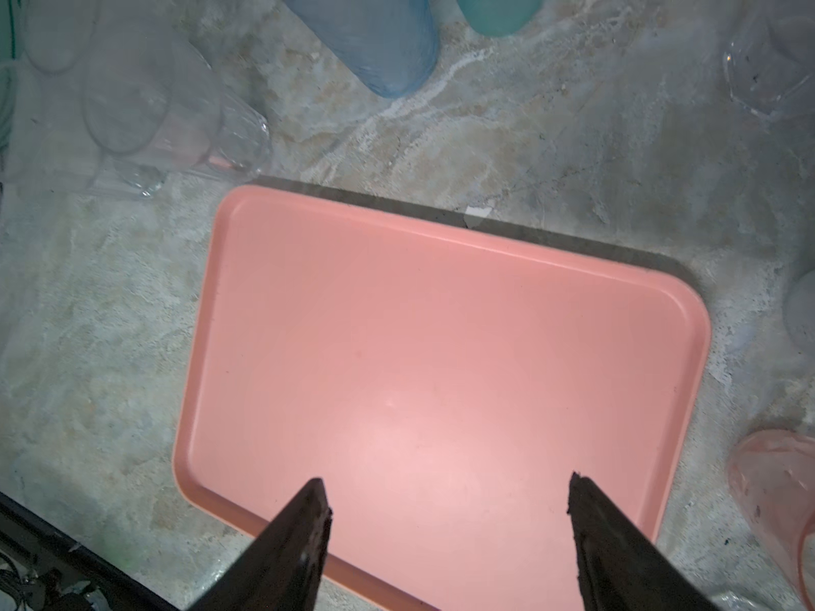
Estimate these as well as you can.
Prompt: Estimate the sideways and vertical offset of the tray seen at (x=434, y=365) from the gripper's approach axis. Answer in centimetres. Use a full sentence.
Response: In gripper coordinates, pointing the fingers straight at the tray seen at (x=434, y=365) calls for a shift of 0.5 cm to the left and 6.7 cm down.

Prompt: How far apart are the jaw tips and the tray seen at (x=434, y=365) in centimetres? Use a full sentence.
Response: The separation between the fingertips and the tray seen at (x=434, y=365) measures 16.3 cm.

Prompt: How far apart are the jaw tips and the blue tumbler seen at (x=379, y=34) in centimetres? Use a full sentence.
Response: The separation between the fingertips and the blue tumbler seen at (x=379, y=34) measures 23.5 cm.

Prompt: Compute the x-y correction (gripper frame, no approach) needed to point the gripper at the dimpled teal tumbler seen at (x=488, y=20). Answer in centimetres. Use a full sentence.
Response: The sideways and vertical offset from the gripper's axis to the dimpled teal tumbler seen at (x=488, y=20) is 3.2 cm to the right and 14.5 cm up.

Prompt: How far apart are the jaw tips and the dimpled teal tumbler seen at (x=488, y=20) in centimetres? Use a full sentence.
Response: The separation between the fingertips and the dimpled teal tumbler seen at (x=488, y=20) measures 27.4 cm.

